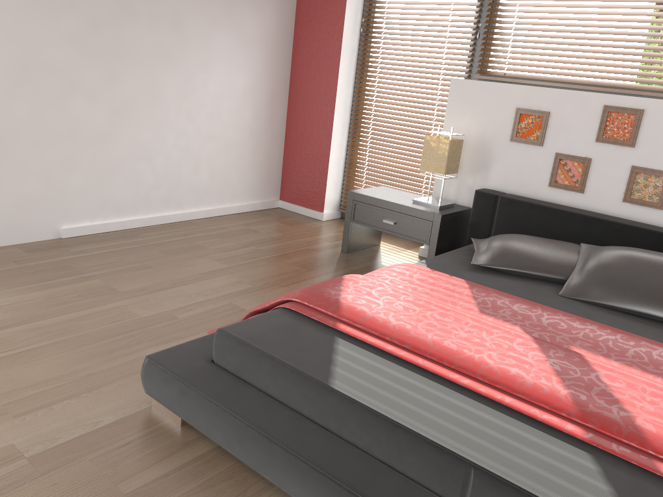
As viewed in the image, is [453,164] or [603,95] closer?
[603,95]

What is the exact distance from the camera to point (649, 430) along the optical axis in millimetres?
1470

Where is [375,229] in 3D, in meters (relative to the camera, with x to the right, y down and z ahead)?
(0.28, -0.12, 3.69)

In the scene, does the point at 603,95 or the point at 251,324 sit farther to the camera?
the point at 603,95

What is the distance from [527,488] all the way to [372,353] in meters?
0.65

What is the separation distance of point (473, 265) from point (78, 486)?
78.3 inches

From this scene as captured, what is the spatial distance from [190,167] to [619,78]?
2.82m

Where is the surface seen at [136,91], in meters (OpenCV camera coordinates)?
(-1.24, -1.00, 3.66)

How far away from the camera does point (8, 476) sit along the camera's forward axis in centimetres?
157

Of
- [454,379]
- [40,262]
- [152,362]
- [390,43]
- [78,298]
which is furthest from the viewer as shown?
[390,43]

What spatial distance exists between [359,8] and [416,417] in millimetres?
3618

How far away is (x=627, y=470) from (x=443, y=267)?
1.46 m

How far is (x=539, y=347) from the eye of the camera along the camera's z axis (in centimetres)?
188

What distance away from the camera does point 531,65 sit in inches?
142

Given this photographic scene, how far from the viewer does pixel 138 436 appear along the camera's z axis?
1.79 metres

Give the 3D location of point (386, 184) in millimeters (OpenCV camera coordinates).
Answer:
(426, -496, 4440)

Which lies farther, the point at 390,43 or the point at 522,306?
the point at 390,43

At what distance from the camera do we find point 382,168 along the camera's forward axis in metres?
4.45

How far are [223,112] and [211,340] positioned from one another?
2.58 meters

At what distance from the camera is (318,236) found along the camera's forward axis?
4.22 metres

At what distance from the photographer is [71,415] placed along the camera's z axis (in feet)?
6.09

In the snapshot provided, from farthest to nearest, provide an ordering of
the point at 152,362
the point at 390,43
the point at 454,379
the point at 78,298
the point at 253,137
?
the point at 253,137 > the point at 390,43 > the point at 78,298 > the point at 152,362 > the point at 454,379

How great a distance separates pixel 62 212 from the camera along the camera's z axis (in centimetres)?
350
